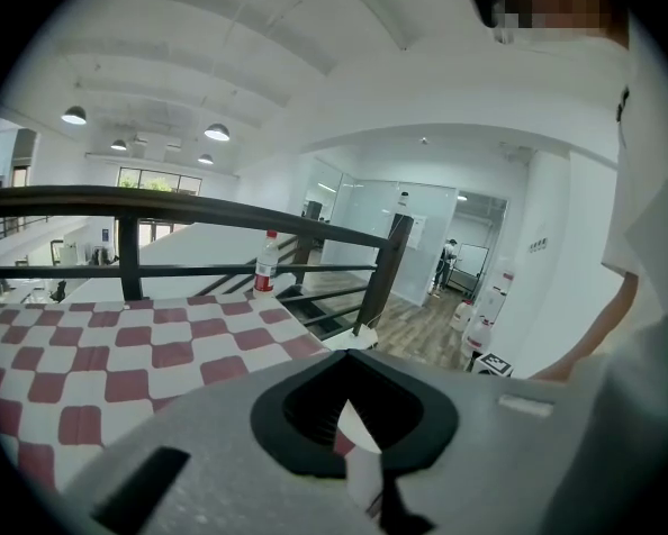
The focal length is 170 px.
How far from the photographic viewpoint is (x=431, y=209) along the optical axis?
10.329ft

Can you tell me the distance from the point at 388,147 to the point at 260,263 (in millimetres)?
4688

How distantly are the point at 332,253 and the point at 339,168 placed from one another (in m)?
2.212

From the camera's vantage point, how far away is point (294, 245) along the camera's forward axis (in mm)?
2550

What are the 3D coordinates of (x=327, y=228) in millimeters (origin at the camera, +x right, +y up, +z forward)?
(-32, 197, 849)

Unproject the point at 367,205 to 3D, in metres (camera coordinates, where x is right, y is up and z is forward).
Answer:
(0.842, 1.611, 4.175)

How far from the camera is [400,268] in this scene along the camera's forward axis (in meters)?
3.585

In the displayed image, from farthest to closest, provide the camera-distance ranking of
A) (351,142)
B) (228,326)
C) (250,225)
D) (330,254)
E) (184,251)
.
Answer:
(330,254)
(351,142)
(184,251)
(250,225)
(228,326)

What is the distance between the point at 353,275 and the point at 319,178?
2.617m

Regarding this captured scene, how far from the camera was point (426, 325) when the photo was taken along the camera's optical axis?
97.00 inches

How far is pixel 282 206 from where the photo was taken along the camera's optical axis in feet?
11.107

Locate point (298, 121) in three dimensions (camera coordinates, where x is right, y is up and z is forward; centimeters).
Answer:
(-69.7, 274.9, 262.5)

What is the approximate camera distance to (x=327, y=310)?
2.258 metres

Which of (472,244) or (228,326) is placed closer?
(228,326)

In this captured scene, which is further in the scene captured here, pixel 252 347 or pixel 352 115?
pixel 352 115

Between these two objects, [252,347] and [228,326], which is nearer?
[252,347]

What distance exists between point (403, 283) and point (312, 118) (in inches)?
144.51

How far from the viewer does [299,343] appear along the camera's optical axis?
1.362ft

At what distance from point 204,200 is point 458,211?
694.3 cm

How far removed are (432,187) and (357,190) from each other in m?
1.977

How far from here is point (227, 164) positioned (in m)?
4.886

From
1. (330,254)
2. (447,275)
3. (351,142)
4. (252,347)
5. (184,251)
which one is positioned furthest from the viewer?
(447,275)

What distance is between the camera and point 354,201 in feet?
14.551
